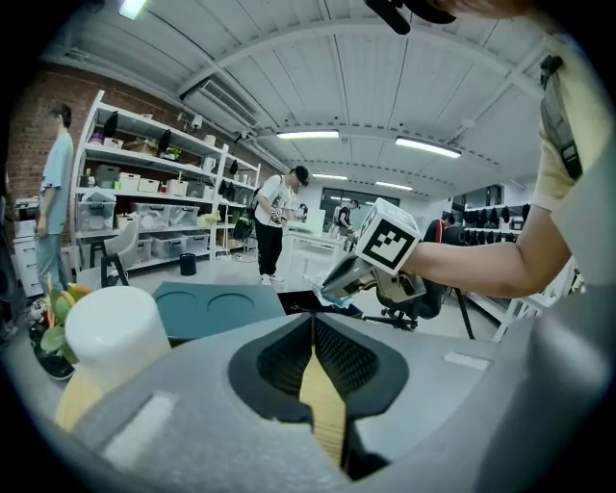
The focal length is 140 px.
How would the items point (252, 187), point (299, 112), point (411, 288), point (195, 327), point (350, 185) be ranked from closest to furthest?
point (195, 327) < point (411, 288) < point (299, 112) < point (252, 187) < point (350, 185)

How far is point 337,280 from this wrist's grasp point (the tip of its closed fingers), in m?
0.144

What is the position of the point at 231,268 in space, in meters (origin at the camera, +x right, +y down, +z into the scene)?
(-1.278, 0.418, 2.180)

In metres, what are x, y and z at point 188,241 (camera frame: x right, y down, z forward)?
(-1.789, -0.020, 1.770)

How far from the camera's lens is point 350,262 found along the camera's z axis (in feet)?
0.863

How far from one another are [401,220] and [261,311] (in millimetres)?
247

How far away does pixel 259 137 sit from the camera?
2.864m

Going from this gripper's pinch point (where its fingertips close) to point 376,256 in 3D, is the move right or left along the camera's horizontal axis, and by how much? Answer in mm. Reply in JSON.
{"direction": "right", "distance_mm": 77}

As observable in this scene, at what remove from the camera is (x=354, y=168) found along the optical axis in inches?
168.76

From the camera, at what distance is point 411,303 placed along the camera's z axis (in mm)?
961

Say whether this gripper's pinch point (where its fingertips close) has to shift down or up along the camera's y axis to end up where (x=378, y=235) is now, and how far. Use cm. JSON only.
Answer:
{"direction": "up", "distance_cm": 6.2}

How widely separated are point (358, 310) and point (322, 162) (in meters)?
5.027

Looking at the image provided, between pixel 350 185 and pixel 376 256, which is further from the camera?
pixel 350 185

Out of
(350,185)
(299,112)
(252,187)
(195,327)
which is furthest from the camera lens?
(350,185)

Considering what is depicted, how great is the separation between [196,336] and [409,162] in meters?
4.610

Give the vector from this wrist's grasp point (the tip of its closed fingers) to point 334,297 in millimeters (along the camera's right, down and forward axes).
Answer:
(37, 47, 146)

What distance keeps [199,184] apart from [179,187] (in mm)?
320

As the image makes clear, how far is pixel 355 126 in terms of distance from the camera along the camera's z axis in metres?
2.318

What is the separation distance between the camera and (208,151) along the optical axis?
6.211ft

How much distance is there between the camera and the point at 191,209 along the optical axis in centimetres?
174.7

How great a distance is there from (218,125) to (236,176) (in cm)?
118.9

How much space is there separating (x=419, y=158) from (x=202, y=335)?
14.371ft

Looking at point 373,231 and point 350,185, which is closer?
point 373,231

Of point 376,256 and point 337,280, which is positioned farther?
point 337,280

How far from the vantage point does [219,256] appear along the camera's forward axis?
2.426m

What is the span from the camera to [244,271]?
220.6 centimetres

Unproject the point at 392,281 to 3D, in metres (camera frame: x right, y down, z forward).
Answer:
(0.119, 0.057, 0.191)
